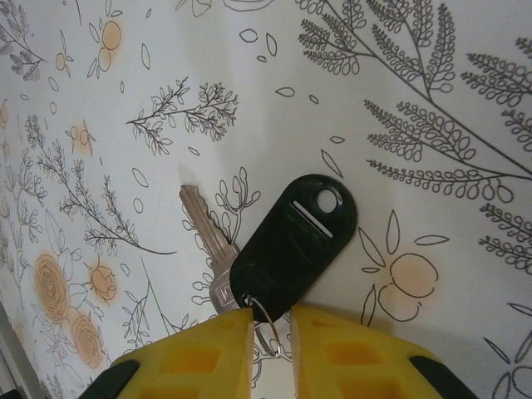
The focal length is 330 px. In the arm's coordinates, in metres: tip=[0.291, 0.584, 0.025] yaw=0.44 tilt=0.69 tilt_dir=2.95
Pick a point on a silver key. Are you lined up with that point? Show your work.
Silver key: at (207, 242)
Spot straight below the gripper: (272, 322)
Error right in the image ≈ -0.026 m
Error up in the image ≈ 0.020 m
Image right, in the arm's axes = (cos(yaw), sin(yaw)) = (cos(0.44), sin(0.44)) = (0.905, 0.426)
Image up, in the arm's axes = (-sin(yaw), cos(yaw)) = (-0.426, 0.905)
Move = error right × image right + error up × image up = -0.026 × (0.905, 0.426) + 0.020 × (-0.426, 0.905) = (-0.032, 0.007) m
Goal = tip + move = (0.291, 0.584) + (-0.032, 0.007) = (0.259, 0.591) m
Length of the move = √((-0.032)² + 0.007²) = 0.033 m
Lined up (within 0.02 m)? 0.033 ≥ 0.02, so no
